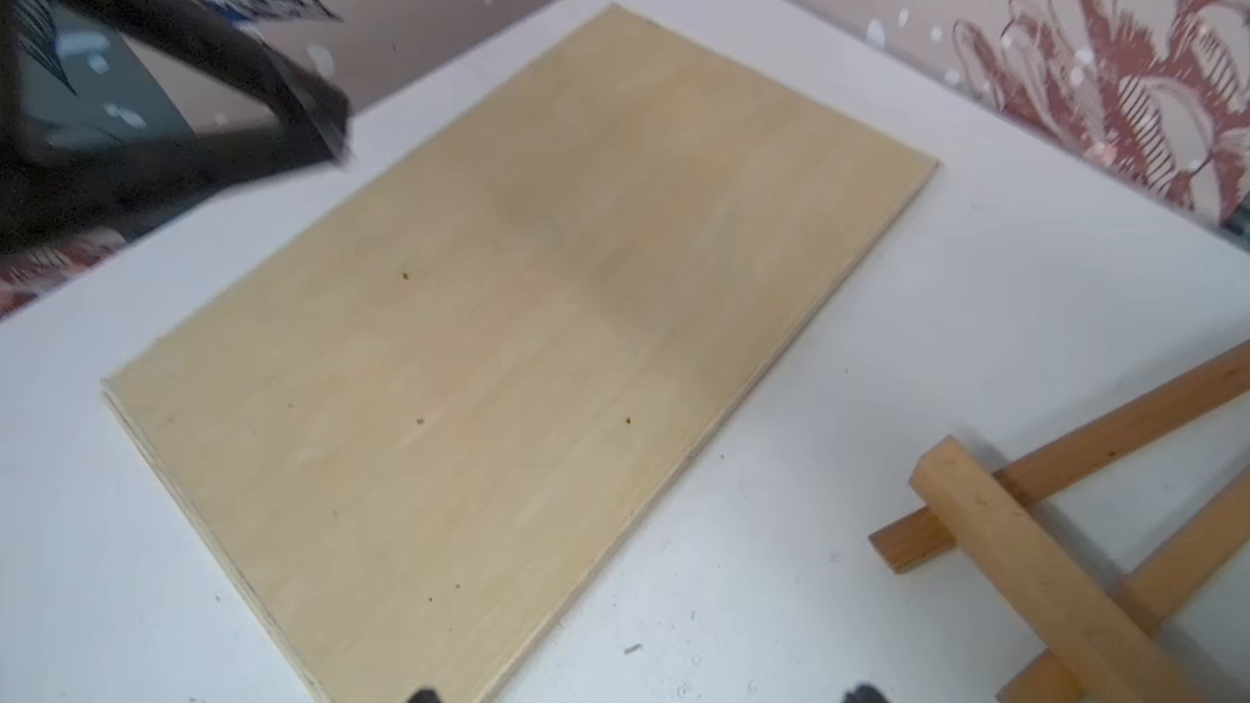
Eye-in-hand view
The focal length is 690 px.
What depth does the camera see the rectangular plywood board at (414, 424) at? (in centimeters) 37.8 cm
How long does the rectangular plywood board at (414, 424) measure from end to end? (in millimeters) 449 mm
